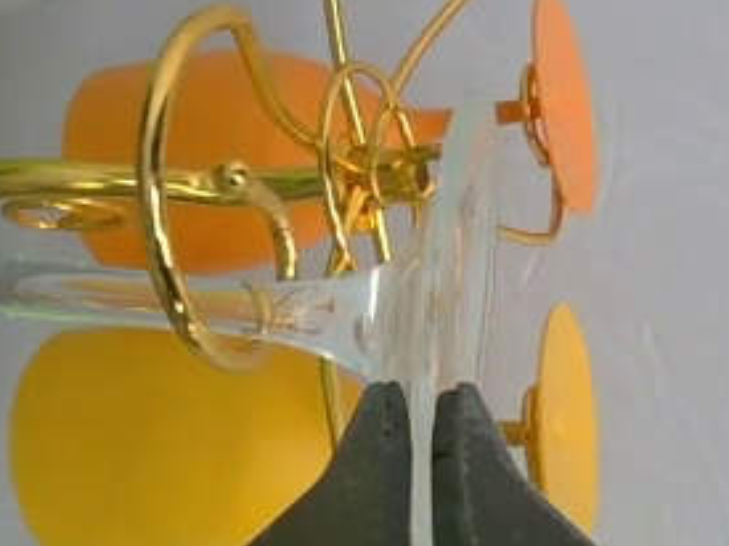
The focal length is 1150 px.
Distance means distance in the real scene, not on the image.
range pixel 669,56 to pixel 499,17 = 0.088 m
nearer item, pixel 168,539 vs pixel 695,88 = pixel 168,539
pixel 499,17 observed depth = 0.560 m
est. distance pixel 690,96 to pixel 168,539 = 0.308 m
